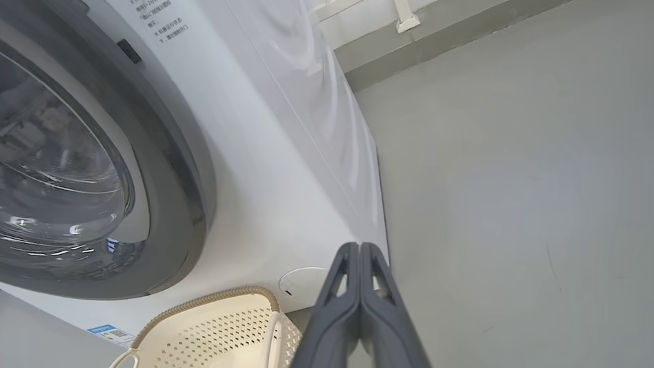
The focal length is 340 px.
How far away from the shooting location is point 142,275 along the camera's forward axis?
42.9cm

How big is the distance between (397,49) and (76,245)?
850 mm

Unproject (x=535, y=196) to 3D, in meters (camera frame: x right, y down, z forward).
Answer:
(0.328, 0.019, 0.501)

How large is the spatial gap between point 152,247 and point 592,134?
0.675 metres

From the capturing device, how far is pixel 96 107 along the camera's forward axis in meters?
0.277

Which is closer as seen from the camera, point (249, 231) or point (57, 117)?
point (57, 117)

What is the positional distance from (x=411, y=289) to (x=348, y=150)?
235 mm

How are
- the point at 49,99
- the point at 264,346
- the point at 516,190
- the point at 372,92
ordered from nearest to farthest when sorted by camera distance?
1. the point at 49,99
2. the point at 264,346
3. the point at 516,190
4. the point at 372,92

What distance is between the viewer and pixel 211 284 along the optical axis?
51.0 cm

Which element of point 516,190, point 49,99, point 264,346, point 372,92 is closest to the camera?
point 49,99

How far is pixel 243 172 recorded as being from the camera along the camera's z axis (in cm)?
36.5

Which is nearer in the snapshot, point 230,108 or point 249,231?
point 230,108

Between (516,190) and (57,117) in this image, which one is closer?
(57,117)

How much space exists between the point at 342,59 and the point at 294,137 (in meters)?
0.767

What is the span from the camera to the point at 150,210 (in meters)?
0.352

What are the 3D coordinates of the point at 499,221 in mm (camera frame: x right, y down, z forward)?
(270, 58, 503)

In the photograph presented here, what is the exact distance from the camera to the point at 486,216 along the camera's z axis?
521mm

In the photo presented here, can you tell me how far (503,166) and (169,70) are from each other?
1.741 feet

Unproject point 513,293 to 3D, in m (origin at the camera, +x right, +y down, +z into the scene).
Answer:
(0.245, 0.144, 0.416)

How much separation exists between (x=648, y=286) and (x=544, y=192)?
0.618 ft

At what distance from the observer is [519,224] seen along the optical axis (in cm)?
48.3

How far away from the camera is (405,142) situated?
753mm

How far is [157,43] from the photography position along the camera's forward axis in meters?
0.284
